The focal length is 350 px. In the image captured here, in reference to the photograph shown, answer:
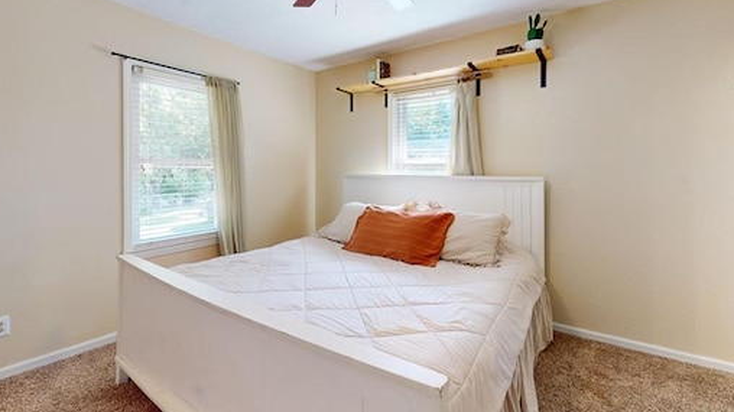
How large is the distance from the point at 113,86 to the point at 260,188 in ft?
4.66

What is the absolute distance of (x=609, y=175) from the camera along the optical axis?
93.6 inches

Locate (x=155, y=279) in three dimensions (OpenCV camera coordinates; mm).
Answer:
(-955, 333, 1583)

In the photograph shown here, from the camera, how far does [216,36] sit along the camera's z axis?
9.85 ft

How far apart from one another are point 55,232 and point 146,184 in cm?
63

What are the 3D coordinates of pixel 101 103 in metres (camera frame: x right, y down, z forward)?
(-1.80, -0.70, 2.39)

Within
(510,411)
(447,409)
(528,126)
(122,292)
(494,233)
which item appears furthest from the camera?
(528,126)

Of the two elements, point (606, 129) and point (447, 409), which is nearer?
point (447, 409)

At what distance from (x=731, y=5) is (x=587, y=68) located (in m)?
0.74

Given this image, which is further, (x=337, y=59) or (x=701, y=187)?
(x=337, y=59)

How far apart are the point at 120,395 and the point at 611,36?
368cm

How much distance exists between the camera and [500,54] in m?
2.58

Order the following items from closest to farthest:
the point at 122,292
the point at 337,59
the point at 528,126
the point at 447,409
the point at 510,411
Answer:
the point at 447,409 < the point at 510,411 < the point at 122,292 < the point at 528,126 < the point at 337,59

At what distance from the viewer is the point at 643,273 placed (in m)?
2.29

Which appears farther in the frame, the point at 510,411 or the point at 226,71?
the point at 226,71

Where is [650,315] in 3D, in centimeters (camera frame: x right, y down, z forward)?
(186, 72, 227)

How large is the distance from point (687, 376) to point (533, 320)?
90 centimetres

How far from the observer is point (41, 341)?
7.10 ft

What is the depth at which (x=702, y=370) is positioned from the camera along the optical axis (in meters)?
2.05

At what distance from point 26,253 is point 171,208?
896mm

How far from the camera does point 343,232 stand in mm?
2774

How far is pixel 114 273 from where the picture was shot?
2.49 meters

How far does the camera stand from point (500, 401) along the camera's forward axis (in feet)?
4.03
